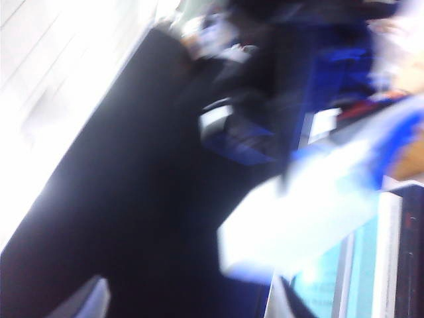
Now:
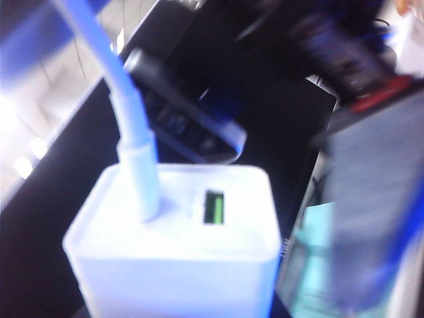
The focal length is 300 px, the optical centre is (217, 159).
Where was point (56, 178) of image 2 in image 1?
[63, 200]
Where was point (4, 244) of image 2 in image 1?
[21, 264]
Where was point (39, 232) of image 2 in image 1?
[52, 250]
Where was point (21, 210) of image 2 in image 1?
[34, 231]
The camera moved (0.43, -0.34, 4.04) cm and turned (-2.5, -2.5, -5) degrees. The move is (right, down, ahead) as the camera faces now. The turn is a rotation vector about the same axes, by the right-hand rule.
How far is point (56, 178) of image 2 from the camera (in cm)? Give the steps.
Match in image 1: (63, 200)
Lens distortion: small
Corrected for the turn = (63, 200) rotated by (2.5, 2.5, 5) degrees = (77, 173)
Shift in x = 77 - 56 = 21 px
Pixels from centre = 77 - 217 = -140 px
Depth = (focal length · move right - pixels from centre · move ahead) / shift = (300 · 0.43 - (-140) · 4.04) / 21 = (129 - (-565.6)) / 21 = 694.6 / 21 = 33.1 cm
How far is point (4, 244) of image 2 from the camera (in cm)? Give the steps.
Match in image 1: (21, 264)
Lens distortion: small
Corrected for the turn = (21, 264) rotated by (2.5, 2.5, 5) degrees = (34, 231)
Shift in x = 34 - 4 = 30 px
Pixels from centre = 34 - 217 = -183 px
Depth = (focal length · move right - pixels from centre · move ahead) / shift = (300 · 0.43 - (-183) · 4.04) / 30 = (129 - (-739.32)) / 30 = 868.32 / 30 = 28.9 cm
